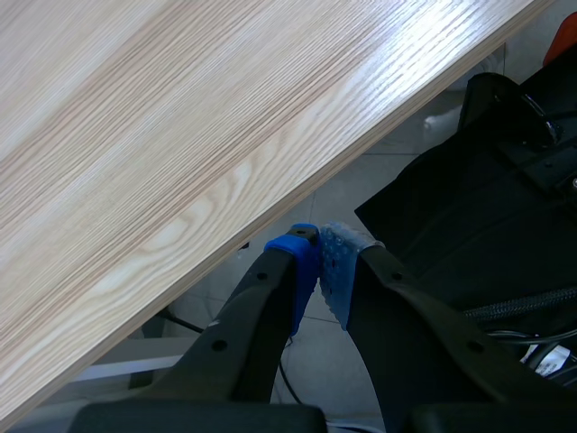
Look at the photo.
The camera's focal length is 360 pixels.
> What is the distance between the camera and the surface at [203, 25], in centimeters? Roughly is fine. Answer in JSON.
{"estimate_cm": 26}
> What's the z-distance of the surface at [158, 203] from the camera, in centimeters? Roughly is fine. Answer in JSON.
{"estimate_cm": 23}
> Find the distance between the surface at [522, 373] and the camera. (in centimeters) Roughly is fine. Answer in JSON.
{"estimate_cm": 6}
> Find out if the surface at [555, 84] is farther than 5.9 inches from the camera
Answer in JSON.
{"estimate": true}
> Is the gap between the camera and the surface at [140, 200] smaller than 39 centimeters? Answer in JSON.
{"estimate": true}
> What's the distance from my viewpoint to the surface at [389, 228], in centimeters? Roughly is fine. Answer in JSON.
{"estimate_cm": 40}
